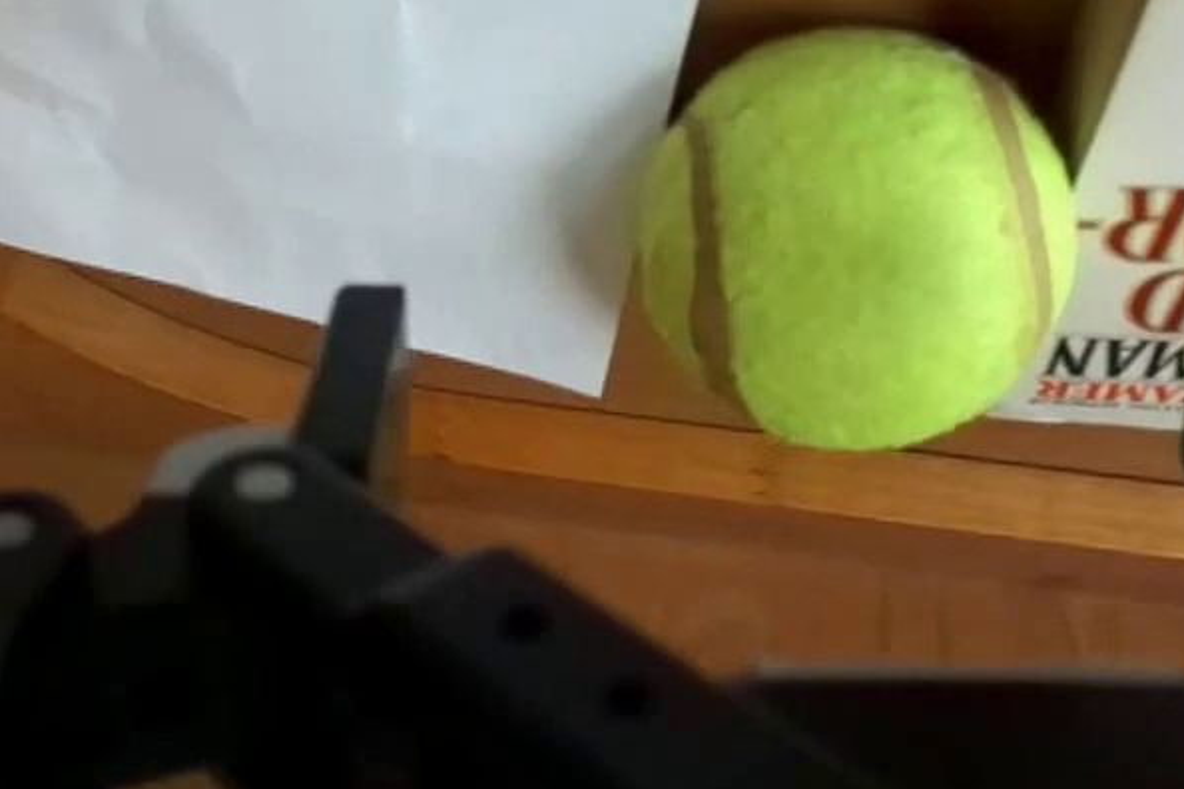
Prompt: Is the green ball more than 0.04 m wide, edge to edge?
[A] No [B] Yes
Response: [B]

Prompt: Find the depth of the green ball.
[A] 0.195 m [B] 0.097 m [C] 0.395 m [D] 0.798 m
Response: [A]

